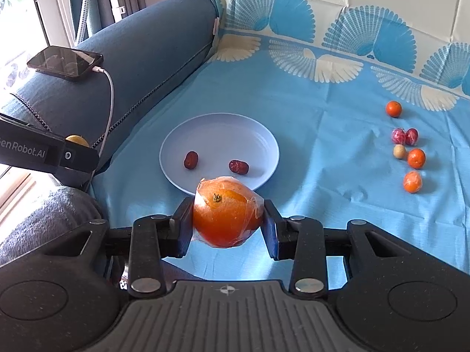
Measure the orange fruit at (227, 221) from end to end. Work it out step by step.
Physical span ≈ 3.3 cm
Edge pixels: (227, 176), (227, 247)
Span in the image = 247 - 176 = 71 px
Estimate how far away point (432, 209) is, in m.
0.36
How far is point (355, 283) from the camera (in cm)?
5.5
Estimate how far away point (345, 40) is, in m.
0.68
